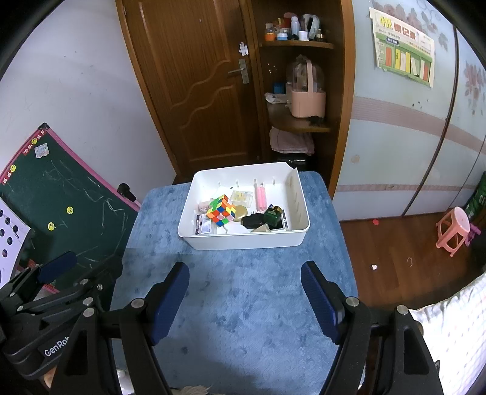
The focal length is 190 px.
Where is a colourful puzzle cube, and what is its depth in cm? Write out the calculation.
Pixel: (221, 211)
Opposite edges: (212, 200), (229, 221)
Apparent span = sqrt((229 - 212)^2 + (221 - 200)^2) = 27 px
Physical span ≈ 7.1 cm
Distance from the camera = focal length * physical span / apparent span = 190 * 7.1 / 27 = 50.0 cm
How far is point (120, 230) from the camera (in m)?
0.643
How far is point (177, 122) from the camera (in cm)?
128.9
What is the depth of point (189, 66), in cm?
93.5
